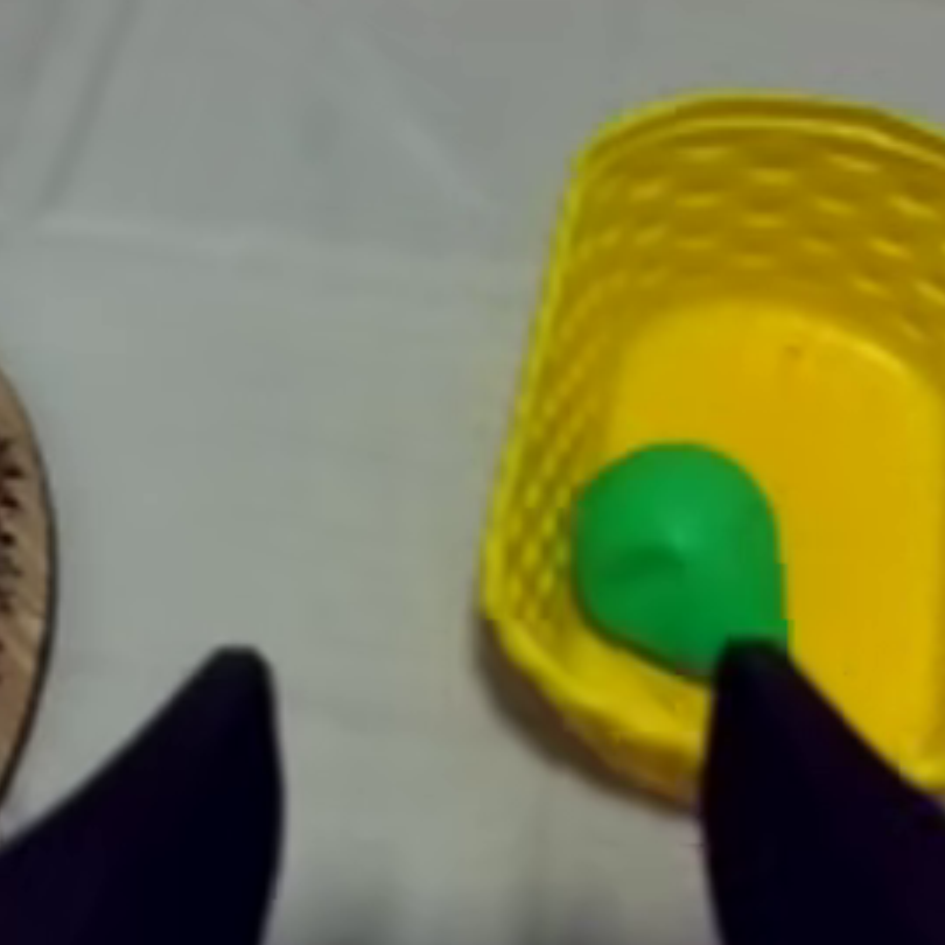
The vector from the green pear at (670, 554) to the yellow basket at (838, 148) has a length of 143mm.
To grasp the green pear at (670, 554), the gripper must open about 63mm.
Along the camera's viewing axis, the green pear at (670, 554) is 385mm out.
